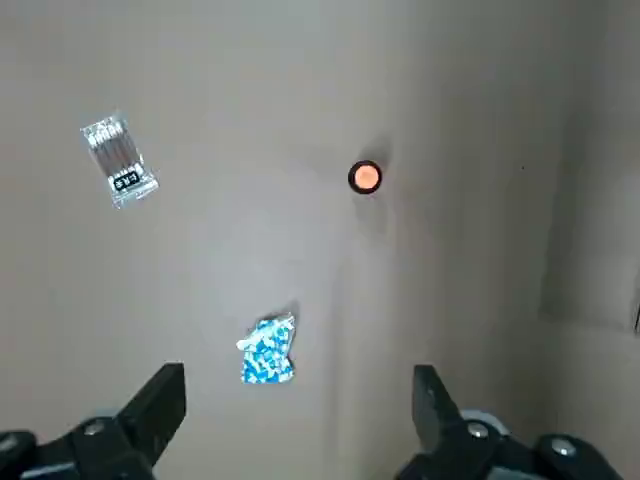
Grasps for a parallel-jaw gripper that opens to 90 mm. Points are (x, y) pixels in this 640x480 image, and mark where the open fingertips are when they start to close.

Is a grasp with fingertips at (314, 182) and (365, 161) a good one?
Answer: No

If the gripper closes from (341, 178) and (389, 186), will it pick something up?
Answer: Yes

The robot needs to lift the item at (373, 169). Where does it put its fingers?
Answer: [[359, 153], [370, 201]]

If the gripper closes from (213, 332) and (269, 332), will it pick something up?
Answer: No

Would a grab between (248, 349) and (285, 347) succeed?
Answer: No

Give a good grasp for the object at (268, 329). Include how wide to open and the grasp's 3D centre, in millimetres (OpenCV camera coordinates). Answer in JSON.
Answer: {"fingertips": [[239, 360], [293, 352]], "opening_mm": 88, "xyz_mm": [-89, 177, 620]}

